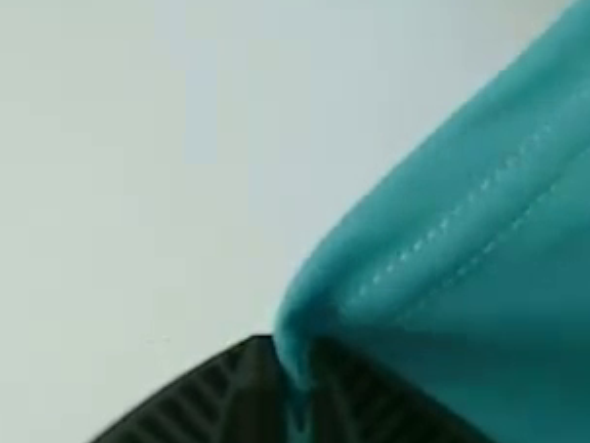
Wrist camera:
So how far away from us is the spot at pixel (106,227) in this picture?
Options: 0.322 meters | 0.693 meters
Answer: 0.322 meters
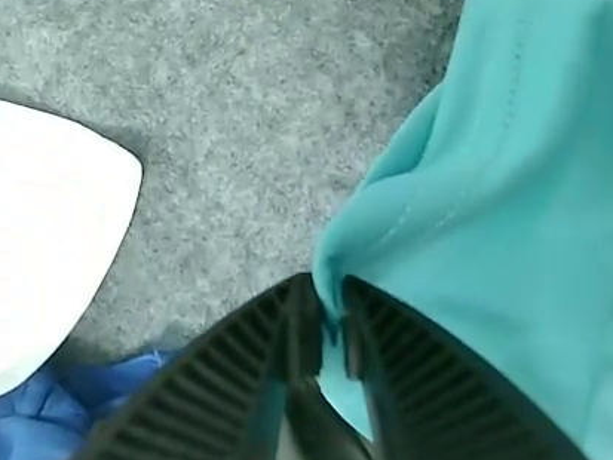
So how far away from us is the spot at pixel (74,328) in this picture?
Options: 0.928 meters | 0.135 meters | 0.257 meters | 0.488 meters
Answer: 0.257 meters
